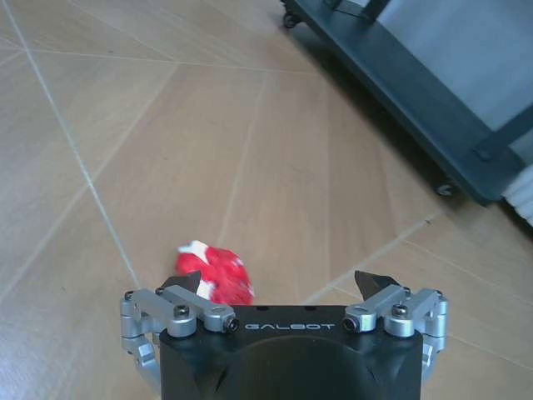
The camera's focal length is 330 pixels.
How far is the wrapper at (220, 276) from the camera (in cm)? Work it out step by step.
Actual size ≈ 7.0 cm
Edge pixels: (175, 262), (250, 285)
Size in pixels = √((250 - 175)² + (285 - 262)²) = 78 px
Depth = focal length × actual size / size in pixels = 330 × 7.0 / 78 = 29.6 cm
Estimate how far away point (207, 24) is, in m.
0.637
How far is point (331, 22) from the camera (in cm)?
75.4
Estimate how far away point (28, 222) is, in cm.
26.9
